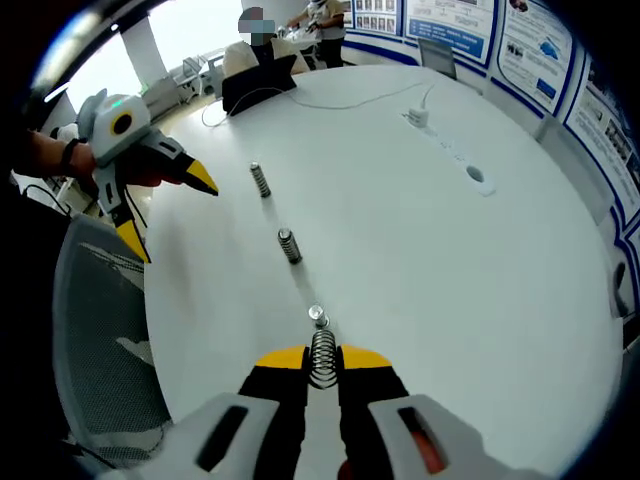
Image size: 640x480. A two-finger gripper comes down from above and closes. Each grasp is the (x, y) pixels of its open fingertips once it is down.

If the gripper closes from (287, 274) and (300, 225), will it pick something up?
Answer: Yes

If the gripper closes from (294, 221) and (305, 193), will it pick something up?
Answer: No

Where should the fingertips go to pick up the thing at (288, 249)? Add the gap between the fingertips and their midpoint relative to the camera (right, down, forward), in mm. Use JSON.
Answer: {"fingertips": [[274, 256], [307, 241]], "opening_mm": 37, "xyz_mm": [-35, 1, 217]}

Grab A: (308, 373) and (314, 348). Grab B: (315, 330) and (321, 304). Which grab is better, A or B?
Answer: B

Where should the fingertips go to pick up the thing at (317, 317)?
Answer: [[306, 327], [333, 308]]

